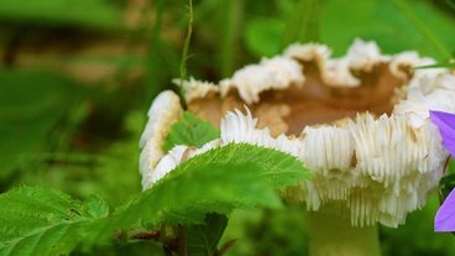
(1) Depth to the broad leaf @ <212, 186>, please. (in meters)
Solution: 0.259 meters
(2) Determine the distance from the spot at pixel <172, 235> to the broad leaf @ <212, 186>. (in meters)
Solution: 0.052 meters
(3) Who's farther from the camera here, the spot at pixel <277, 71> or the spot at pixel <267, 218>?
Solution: The spot at pixel <267, 218>
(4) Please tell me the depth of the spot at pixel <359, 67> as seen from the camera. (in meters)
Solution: 0.355 meters
